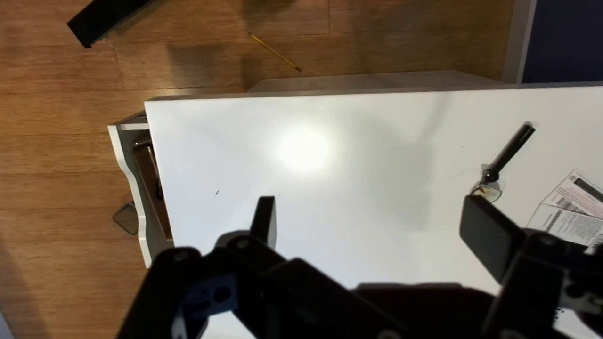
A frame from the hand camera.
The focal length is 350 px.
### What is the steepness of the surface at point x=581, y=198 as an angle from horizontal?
approximately 2°

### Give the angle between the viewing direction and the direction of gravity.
approximately 22°

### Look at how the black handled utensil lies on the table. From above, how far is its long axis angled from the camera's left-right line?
approximately 60°

